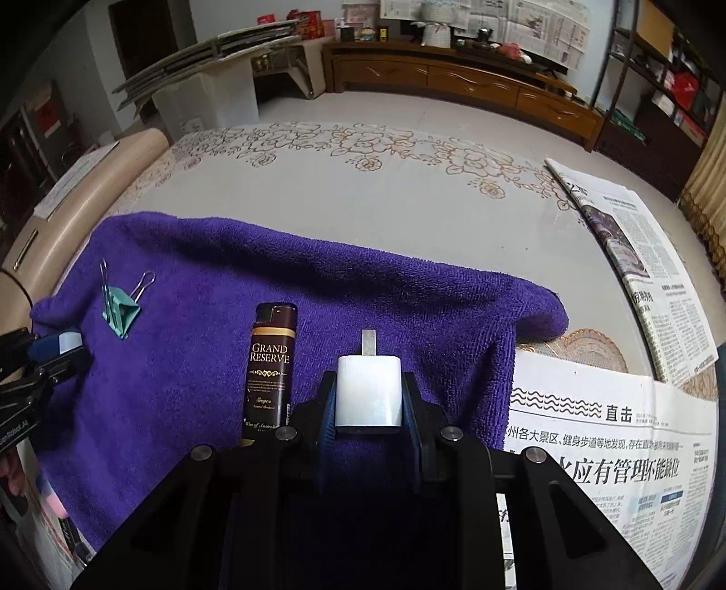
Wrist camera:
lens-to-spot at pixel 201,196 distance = 22.1 cm.
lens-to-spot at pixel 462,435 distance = 7.4 cm.
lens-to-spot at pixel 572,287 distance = 16.0 cm.
